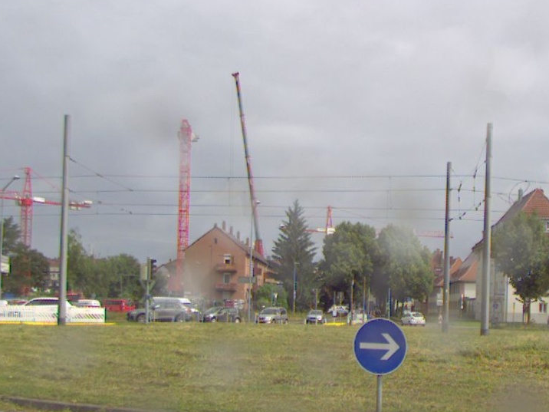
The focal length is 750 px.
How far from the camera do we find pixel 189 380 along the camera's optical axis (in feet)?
32.2

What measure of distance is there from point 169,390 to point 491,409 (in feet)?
12.1

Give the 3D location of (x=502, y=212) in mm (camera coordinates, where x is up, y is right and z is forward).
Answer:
(-569, 23378, 76309)

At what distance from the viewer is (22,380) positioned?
9.48 m

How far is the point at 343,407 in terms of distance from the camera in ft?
26.0

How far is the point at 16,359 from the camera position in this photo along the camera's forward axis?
40.8 feet

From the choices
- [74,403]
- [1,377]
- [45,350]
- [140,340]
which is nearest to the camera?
[74,403]

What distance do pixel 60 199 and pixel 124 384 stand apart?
2440 cm

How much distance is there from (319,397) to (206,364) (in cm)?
373

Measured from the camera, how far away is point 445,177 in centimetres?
4004

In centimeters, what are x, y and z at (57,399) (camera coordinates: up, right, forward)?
(-208, -241, 847)

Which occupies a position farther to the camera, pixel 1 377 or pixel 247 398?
pixel 1 377

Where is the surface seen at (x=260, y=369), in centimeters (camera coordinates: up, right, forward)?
(-230, -20, 1096)

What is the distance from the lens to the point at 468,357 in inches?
523

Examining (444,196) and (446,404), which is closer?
(446,404)

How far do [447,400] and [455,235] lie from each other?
1815 mm

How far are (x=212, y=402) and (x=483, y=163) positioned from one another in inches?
997

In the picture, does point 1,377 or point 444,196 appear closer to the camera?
point 1,377

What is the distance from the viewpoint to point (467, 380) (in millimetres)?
10002

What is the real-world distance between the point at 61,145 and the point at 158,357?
73.1 feet

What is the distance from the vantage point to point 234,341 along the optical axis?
16289mm

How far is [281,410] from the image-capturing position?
7732 millimetres

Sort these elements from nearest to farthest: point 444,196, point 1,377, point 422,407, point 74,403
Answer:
point 422,407, point 74,403, point 1,377, point 444,196
